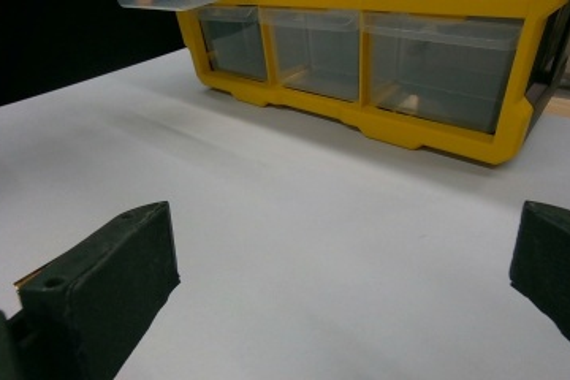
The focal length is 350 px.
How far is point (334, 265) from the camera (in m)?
0.205
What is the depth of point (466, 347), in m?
0.158
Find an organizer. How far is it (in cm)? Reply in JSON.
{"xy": [434, 73], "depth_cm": 26.8}
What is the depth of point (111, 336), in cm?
6.7
